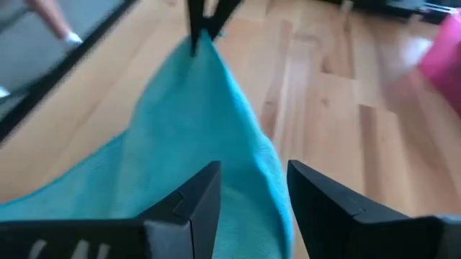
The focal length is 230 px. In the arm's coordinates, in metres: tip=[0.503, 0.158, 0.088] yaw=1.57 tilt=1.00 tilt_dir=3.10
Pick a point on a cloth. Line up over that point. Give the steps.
Cloth: at (252, 190)
Where the gripper would land: (239, 219)
Gap right in the picture ≈ 0.010 m
Gap up in the picture ≈ 0.020 m
Picture right, in the arm's axes = (cos(yaw), sin(yaw)) = (cos(1.57), sin(1.57)) = (0.001, 1.000)
Picture up, in the arm's axes = (-sin(yaw), cos(yaw)) = (-1.000, 0.001)
Move = gap right × picture right + gap up × picture up = 0.010 × (0.001, 1.000) + 0.020 × (-1.000, 0.001) = (-0.020, 0.010) m
New position = tip + move = (0.503, 0.158) + (-0.020, 0.010) = (0.483, 0.168) m
Length of the move = √((-0.020)² + 0.010²) = 0.022 m
Lined up to begin with (within 0.02 m)? 0.022 ≥ 0.02, so no
